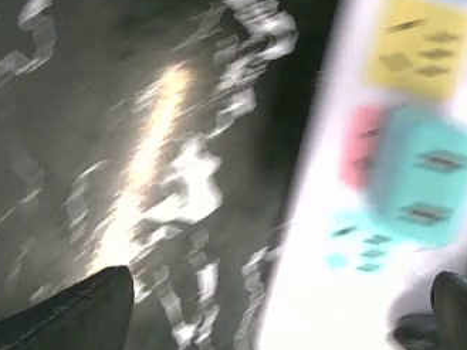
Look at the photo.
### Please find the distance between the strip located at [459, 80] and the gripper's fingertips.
11.3 cm

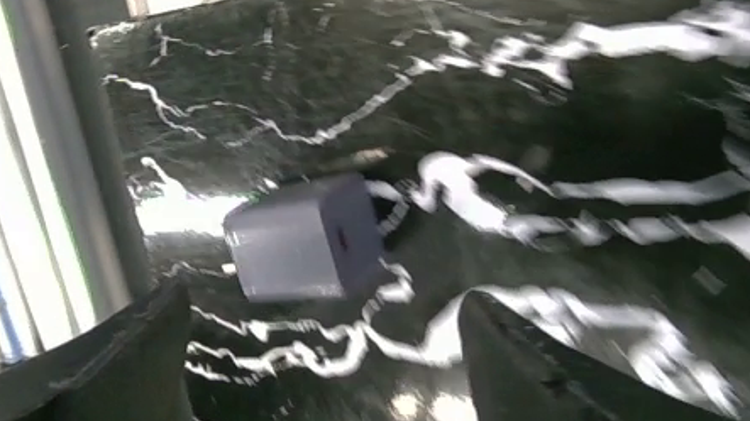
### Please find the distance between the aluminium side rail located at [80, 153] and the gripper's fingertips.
14.6 cm

